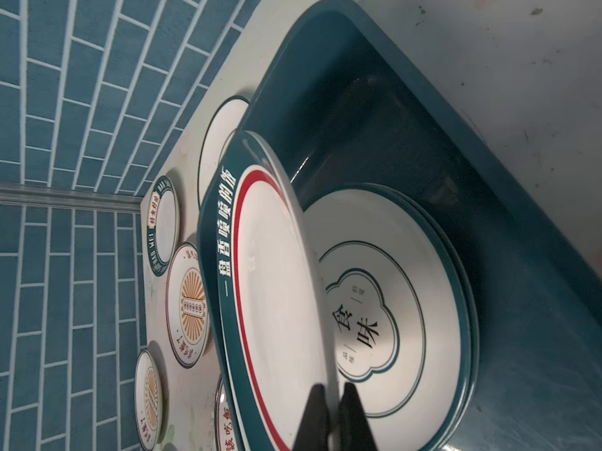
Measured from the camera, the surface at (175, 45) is forty-six centimetres away.
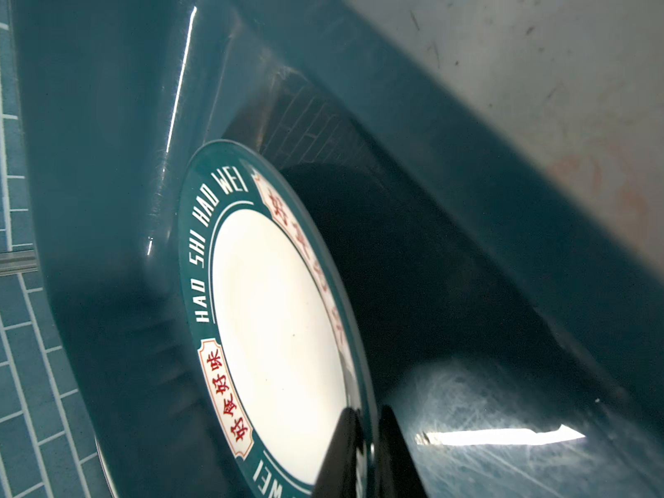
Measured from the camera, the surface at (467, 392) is ten centimetres away.
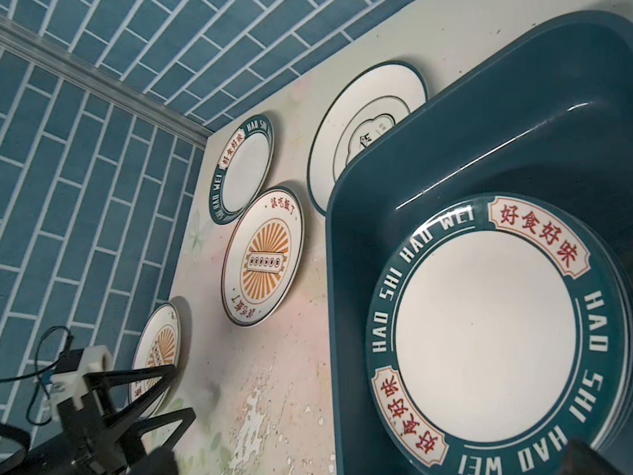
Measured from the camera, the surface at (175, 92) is eighty centimetres away.
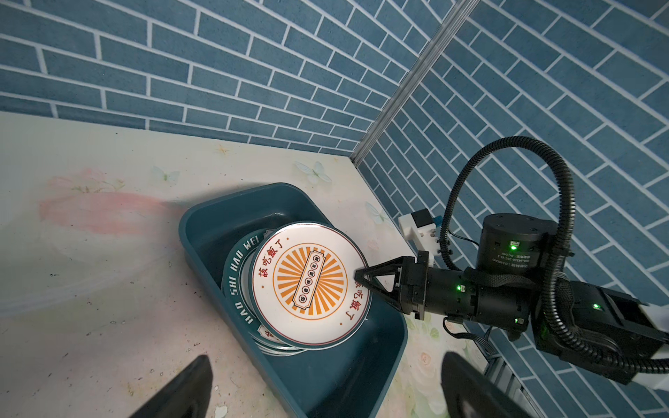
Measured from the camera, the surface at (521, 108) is fifty-five centimetres away.
